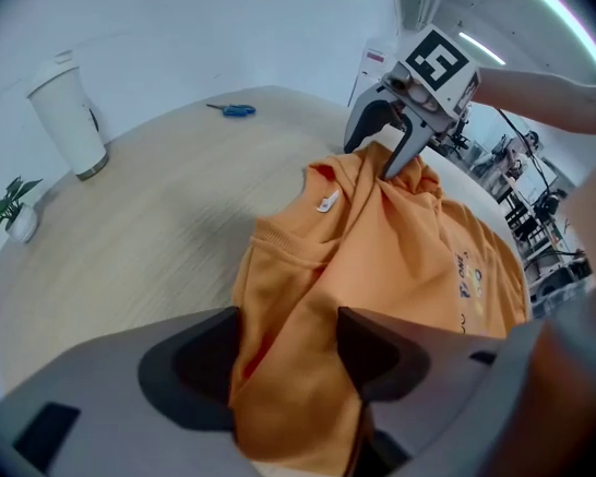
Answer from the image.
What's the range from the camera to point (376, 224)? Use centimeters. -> 16.4cm
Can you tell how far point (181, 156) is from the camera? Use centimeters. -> 18.9cm
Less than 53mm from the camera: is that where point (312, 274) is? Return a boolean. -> false
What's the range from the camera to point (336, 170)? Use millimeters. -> 191mm
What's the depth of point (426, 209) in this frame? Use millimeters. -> 178mm
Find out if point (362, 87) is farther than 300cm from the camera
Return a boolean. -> false
